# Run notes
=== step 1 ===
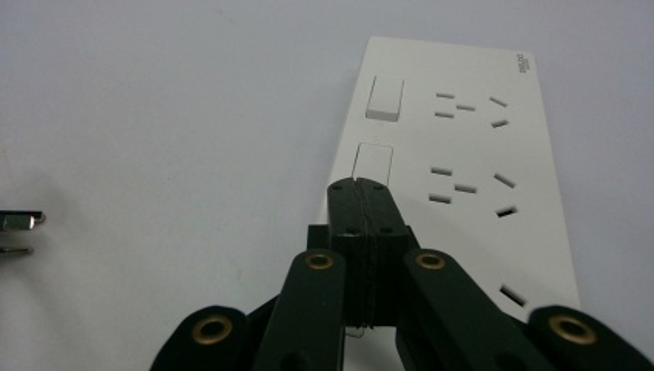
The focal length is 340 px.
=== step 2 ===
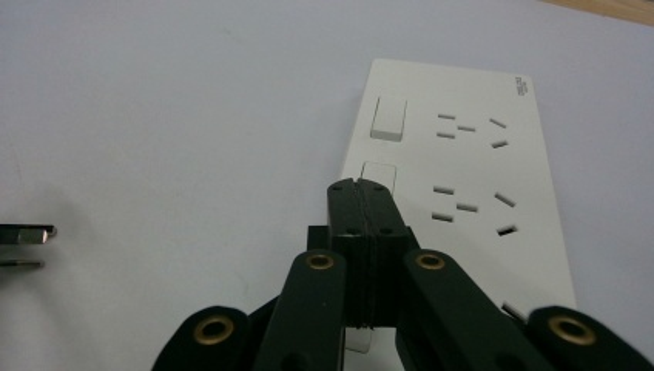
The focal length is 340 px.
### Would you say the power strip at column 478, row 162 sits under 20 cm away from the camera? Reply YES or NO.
YES

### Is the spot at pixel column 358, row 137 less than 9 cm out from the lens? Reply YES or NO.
NO

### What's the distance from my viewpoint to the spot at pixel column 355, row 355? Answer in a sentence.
It's about 8.7 cm away.

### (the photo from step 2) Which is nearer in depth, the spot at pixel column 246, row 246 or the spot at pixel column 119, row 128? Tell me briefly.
The spot at pixel column 246, row 246, it seems.

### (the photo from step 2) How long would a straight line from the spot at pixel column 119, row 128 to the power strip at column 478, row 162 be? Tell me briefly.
Just about 19.4 cm.

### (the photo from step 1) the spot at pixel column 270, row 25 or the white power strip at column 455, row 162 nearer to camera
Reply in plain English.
The white power strip at column 455, row 162, by the look of it.

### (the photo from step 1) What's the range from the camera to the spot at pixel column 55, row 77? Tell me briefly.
Close to 20.8 cm.

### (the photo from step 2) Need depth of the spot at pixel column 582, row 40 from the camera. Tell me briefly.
23.3 cm or so.

